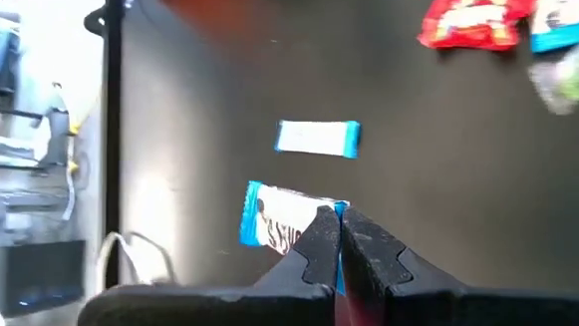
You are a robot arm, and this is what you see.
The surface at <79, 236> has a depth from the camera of 107.0 inches.
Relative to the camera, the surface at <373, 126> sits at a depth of 11.4 inches.
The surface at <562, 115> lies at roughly 8.2 inches from the camera.
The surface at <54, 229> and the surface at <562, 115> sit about 141.6 inches from each other.
